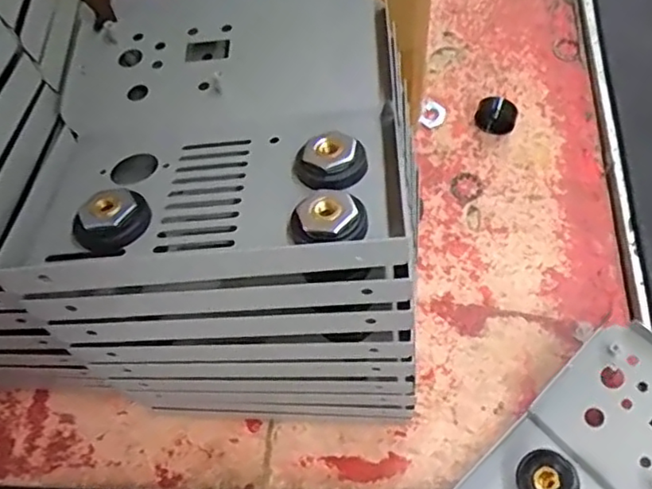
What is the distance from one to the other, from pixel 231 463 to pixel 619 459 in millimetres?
226

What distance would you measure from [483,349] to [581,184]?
146 mm

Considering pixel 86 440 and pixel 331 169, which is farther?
pixel 86 440

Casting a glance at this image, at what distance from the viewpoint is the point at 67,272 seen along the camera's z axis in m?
0.243

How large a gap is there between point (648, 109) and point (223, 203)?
0.344 metres

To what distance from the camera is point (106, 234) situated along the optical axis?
0.839 ft

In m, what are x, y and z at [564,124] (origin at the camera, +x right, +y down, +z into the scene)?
(0.184, -0.092, 0.456)

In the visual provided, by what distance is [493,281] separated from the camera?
40.7 centimetres

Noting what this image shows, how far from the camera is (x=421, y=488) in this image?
35.8 centimetres

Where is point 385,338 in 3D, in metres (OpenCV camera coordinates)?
(0.026, 0.041, 0.264)

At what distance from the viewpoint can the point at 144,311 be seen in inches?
10.02

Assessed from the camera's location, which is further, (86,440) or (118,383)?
(86,440)

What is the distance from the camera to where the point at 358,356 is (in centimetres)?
27.6

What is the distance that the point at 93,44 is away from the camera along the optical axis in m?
0.325

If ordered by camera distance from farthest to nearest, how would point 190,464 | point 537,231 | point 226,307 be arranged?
point 537,231 > point 190,464 > point 226,307

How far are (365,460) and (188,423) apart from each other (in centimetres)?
11.5

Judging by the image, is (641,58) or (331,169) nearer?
(331,169)

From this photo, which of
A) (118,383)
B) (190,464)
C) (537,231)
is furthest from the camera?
(537,231)

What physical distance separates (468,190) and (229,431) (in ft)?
0.762

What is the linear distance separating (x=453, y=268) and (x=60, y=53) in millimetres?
267

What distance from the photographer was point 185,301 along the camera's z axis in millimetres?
248

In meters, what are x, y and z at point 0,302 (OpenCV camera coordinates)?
(-0.146, 0.026, 0.287)

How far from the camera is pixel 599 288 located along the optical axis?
396mm
